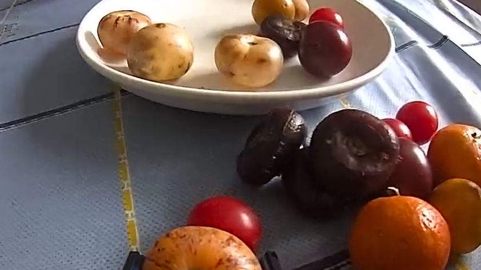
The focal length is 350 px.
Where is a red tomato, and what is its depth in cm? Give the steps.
Pixel: (223, 212)
Opposite edges: (196, 205), (261, 230)
Apparent span = √((261 − 196)² + (230 − 205)²) = 70 px
True span ≈ 2.9 cm
Depth = focal length × true span ÷ apparent span = 350 × 2.9 ÷ 70 = 14.5 cm
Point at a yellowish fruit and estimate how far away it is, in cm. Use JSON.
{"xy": [460, 199], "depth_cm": 13.3}
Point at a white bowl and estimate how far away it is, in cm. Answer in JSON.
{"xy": [207, 3], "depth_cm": 33.5}
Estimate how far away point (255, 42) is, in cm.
21.5
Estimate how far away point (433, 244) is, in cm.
11.1
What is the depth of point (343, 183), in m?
0.142
